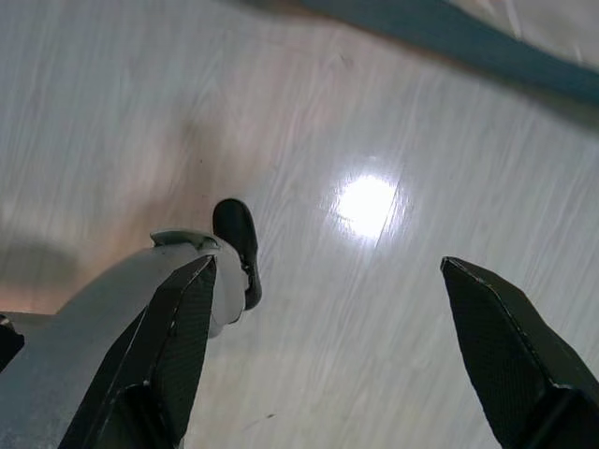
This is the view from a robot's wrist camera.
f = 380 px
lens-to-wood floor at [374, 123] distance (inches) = 24
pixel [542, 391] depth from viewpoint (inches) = 3
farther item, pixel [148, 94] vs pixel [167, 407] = pixel [148, 94]
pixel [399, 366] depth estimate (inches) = 26
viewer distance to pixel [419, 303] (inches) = 26
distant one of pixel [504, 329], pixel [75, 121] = pixel [75, 121]
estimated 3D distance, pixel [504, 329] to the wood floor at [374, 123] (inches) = 22
